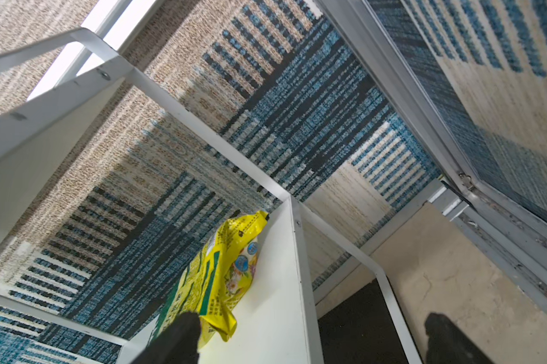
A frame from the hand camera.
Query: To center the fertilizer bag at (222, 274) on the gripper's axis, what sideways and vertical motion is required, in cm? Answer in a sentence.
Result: Aligning the claw with the fertilizer bag at (222, 274) in the gripper frame takes 6.8 cm to the left and 7.5 cm down.
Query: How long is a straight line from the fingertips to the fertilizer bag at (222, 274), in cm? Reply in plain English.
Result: Straight-line range from the fingertips to the fertilizer bag at (222, 274): 14.1 cm.
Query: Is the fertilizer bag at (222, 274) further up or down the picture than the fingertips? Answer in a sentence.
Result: In the picture, the fertilizer bag at (222, 274) appears further up.
